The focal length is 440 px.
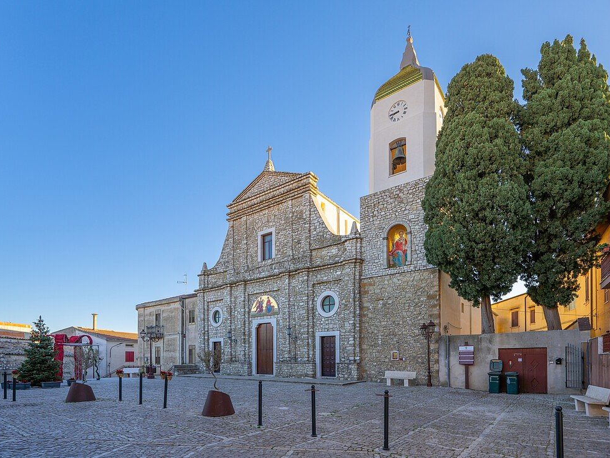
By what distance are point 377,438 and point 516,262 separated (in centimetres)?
990

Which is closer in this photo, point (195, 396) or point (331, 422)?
point (331, 422)

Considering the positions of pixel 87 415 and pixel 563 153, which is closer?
pixel 87 415

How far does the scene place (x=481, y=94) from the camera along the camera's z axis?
1674 cm

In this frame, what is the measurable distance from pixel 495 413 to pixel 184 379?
17.6 metres

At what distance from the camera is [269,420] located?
31.6ft

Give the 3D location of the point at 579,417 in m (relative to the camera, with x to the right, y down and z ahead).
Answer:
(6.12, 4.20, 9.73)

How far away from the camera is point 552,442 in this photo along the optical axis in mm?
7512

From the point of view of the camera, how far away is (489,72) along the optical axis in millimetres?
17008

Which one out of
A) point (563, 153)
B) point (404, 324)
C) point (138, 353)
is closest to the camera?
point (563, 153)

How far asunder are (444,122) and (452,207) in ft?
12.7

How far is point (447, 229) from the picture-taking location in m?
16.3

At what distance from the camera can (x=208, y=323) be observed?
95.5 ft

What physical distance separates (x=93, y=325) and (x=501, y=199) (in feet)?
146

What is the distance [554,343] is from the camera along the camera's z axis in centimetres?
1504

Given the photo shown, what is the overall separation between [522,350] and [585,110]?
8583mm

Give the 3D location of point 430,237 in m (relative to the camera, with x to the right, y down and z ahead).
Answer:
(4.94, 0.35, 17.20)

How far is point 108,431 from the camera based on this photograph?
28.3 feet

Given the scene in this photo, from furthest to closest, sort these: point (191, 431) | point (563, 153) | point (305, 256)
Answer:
point (305, 256) > point (563, 153) > point (191, 431)

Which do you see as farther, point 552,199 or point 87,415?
point 552,199

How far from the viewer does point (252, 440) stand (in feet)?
25.2

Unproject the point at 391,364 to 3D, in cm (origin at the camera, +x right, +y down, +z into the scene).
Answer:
(384, 604, 1945)

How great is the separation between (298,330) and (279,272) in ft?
11.8
